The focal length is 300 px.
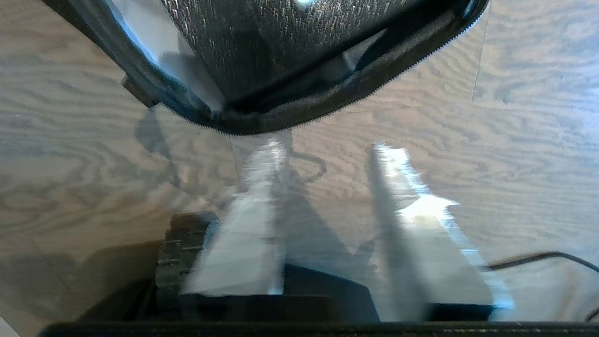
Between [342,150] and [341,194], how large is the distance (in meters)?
0.070

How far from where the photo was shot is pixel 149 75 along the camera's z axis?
17.8 centimetres

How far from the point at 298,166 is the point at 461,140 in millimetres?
219

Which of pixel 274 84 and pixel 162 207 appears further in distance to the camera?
pixel 162 207

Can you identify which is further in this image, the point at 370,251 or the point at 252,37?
the point at 370,251

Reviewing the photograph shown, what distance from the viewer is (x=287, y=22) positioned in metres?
0.173

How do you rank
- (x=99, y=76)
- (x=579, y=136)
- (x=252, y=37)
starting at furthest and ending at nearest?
1. (x=579, y=136)
2. (x=99, y=76)
3. (x=252, y=37)

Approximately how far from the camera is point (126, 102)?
0.338 meters

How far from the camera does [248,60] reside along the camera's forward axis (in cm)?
18.3

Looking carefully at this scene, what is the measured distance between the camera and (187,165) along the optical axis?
38.4 cm

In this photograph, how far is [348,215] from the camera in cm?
44.7

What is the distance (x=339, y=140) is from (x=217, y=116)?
21.8 centimetres

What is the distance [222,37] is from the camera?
0.175 m

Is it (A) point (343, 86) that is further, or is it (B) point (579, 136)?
(B) point (579, 136)

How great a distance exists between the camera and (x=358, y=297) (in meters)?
0.447

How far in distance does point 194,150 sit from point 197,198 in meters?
0.073

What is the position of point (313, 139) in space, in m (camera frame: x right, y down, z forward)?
(0.016, -0.040, 0.379)

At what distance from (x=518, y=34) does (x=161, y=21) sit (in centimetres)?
36.8

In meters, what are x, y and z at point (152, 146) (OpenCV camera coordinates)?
(-0.182, -0.030, 0.367)

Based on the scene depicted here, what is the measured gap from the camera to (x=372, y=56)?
18.2 centimetres

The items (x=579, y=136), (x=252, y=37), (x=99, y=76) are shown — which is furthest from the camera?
(x=579, y=136)

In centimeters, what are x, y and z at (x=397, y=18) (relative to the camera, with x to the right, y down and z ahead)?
(5.6, -8.9, 17.4)

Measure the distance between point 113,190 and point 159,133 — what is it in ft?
0.358
